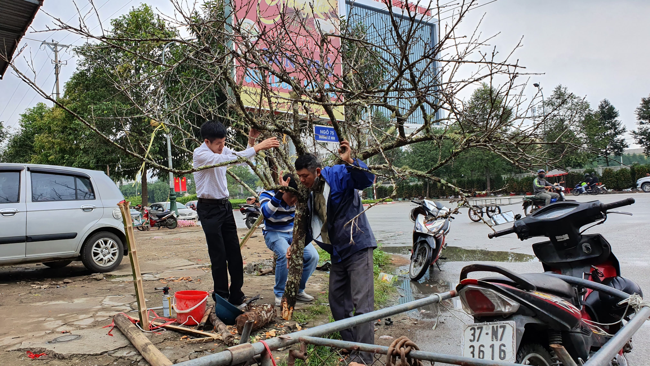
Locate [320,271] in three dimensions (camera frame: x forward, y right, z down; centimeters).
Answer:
(656, -7, 141)

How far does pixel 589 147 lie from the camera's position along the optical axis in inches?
137

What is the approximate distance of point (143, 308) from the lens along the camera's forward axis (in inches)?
135

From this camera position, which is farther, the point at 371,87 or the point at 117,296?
the point at 117,296

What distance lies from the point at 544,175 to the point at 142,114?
477 inches

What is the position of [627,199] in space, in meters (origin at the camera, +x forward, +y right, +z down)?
(2.72, 2.02, 0.11)

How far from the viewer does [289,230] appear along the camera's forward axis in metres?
4.54

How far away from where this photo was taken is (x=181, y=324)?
3.55 meters

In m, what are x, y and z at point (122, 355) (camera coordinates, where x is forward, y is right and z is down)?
(3.01, -1.49, 1.27)

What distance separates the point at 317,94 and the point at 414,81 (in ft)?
3.75

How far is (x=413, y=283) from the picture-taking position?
5770mm

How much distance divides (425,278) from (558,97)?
121 inches

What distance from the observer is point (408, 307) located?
1913 millimetres

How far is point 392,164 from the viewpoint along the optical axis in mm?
3887

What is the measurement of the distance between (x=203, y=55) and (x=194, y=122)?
9.96m

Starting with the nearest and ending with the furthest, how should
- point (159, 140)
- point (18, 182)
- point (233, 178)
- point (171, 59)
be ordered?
point (233, 178), point (18, 182), point (171, 59), point (159, 140)

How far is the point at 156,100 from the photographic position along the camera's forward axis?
190 inches

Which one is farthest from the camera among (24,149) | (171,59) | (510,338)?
(24,149)

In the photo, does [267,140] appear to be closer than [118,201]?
Yes

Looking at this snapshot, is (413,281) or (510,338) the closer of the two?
(510,338)

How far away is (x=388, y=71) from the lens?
10.6 ft

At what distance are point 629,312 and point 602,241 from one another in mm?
545

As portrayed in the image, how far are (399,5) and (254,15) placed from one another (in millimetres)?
10442
